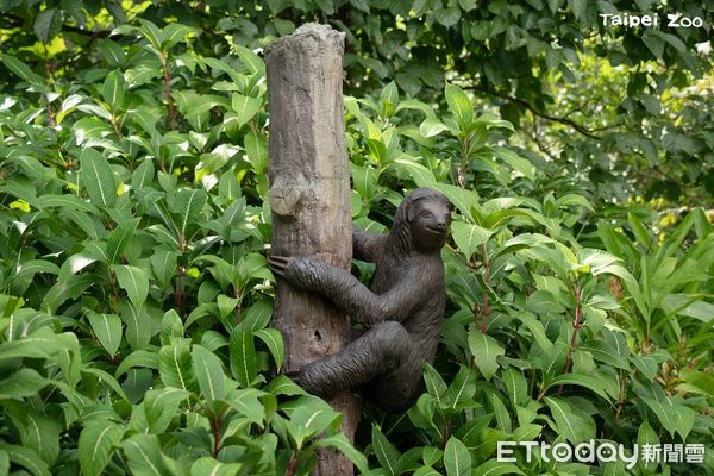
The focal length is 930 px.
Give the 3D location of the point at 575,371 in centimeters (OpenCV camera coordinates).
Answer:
(91, 56, 388)

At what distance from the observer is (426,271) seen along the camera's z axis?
363 cm

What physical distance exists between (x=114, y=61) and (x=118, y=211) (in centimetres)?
182

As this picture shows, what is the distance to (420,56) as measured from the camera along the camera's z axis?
6305mm

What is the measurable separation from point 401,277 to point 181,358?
97cm

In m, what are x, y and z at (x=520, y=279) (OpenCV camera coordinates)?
(0.75, 0.19, 4.25)

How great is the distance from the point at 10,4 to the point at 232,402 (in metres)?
3.82

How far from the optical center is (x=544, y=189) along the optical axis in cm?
538

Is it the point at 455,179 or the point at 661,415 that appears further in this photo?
the point at 455,179

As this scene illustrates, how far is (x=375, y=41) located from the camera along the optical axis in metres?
6.15

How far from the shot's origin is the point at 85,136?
15.1 feet

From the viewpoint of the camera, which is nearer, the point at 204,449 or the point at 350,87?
the point at 204,449

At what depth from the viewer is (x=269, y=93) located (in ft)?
12.2

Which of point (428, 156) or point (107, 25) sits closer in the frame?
point (428, 156)

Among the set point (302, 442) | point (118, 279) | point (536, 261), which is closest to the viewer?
point (302, 442)

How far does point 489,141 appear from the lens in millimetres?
5820

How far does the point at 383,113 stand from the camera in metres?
4.95

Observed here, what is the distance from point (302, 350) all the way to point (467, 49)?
11.5ft

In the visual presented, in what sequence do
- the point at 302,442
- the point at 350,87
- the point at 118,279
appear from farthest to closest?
1. the point at 350,87
2. the point at 118,279
3. the point at 302,442

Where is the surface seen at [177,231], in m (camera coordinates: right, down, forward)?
(-0.74, -0.03, 3.84)

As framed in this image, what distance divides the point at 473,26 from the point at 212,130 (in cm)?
212

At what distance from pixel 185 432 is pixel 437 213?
133cm

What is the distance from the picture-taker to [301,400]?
332 cm
